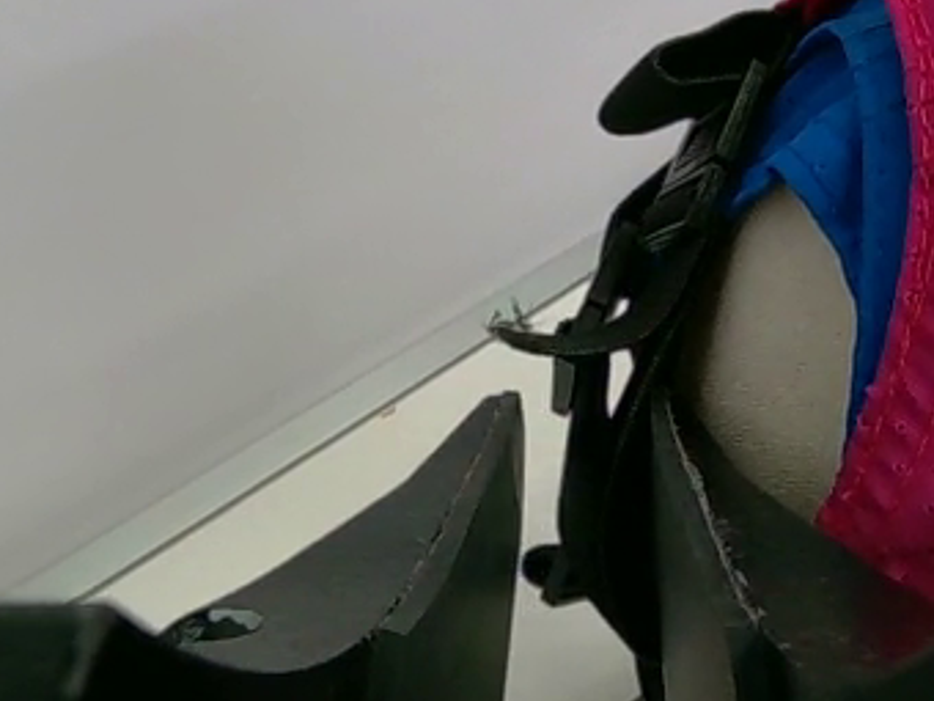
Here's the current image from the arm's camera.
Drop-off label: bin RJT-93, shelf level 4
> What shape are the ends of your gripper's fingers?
They taper to narrow, pointed tips.
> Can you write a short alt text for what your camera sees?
Dark gripper fingers reach toward black straps beside blue and pink fabric, with a pale background behind.
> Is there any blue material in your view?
Yes, there is blue fabric on the right side.
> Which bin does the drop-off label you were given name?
Bin RJT-93
> Tell the distance of the fingers tips to the black back strap @ column 630, row 306. [centimetres] Leave out the unit.
2.2
